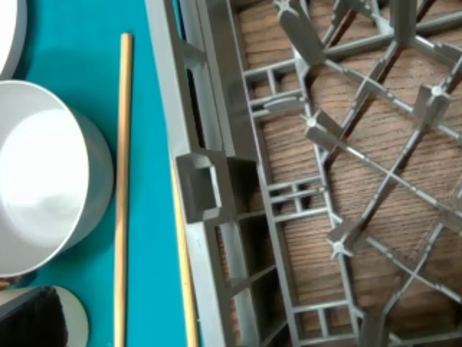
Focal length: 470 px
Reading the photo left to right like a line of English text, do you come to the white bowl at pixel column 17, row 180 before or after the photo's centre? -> Before
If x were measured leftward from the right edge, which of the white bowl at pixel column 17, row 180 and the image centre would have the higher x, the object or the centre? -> The object
